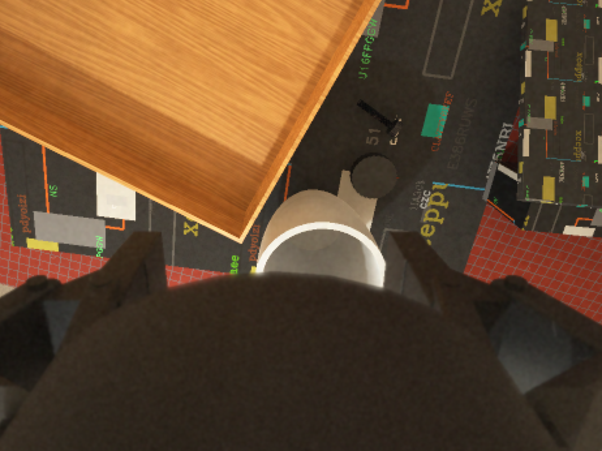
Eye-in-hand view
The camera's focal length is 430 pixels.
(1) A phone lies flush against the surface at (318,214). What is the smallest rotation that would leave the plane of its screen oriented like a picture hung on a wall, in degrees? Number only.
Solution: 1
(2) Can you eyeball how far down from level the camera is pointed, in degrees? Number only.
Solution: 66
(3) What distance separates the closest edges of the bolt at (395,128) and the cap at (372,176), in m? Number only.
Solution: 0.017
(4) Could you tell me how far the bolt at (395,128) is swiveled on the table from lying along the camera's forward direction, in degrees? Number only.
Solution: 50
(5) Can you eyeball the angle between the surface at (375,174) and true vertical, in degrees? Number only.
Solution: 90
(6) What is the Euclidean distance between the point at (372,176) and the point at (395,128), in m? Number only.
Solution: 0.046
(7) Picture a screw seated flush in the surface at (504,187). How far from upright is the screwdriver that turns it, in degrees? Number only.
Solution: 90
